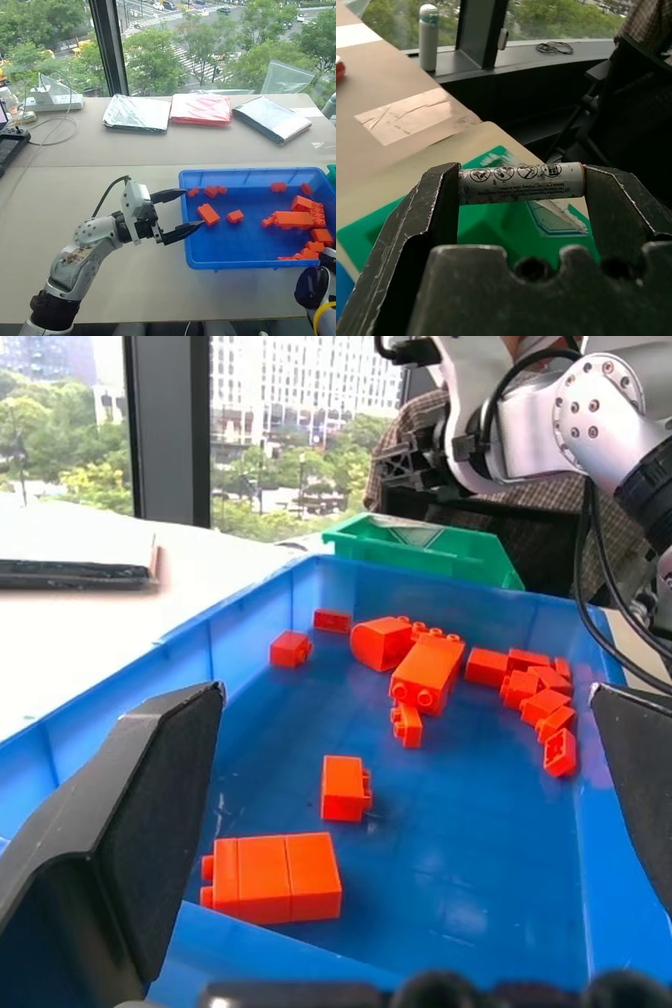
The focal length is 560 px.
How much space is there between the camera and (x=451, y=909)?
0.706 feet

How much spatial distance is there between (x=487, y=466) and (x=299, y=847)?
271 mm

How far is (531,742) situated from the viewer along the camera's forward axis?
1.075ft

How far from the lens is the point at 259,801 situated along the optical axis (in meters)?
0.26

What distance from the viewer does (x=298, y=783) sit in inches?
10.95

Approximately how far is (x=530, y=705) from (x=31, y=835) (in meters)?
0.32

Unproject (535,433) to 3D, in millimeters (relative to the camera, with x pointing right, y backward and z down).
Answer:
(109, -300, -130)

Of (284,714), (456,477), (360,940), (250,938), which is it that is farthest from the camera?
(456,477)

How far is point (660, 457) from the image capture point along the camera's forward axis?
0.24 m

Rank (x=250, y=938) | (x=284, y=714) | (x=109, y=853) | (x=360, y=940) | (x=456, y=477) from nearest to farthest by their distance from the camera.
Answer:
(x=109, y=853)
(x=250, y=938)
(x=360, y=940)
(x=284, y=714)
(x=456, y=477)

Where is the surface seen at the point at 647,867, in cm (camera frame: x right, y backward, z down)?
(4.6, -8.0, 2.9)

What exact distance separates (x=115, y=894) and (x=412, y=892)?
0.18 m

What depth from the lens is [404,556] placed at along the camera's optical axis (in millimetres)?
453

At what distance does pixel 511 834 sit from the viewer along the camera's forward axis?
25.5 centimetres

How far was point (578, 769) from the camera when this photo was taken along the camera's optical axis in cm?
29.2

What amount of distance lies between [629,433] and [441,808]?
19.5 cm

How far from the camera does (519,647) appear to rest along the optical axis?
0.43 m

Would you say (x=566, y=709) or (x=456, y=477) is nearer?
(x=566, y=709)

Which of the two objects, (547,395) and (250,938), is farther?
(547,395)

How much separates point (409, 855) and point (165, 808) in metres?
0.18

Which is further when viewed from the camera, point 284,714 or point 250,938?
point 284,714

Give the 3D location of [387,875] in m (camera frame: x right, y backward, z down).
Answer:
(0.021, -0.227, 0.084)
